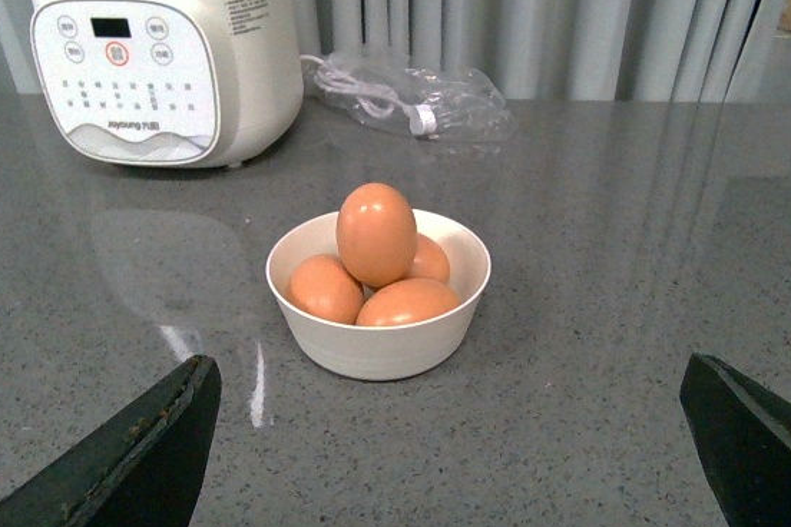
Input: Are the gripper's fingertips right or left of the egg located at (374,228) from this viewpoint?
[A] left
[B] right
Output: B
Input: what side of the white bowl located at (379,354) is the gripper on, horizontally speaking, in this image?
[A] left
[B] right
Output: B
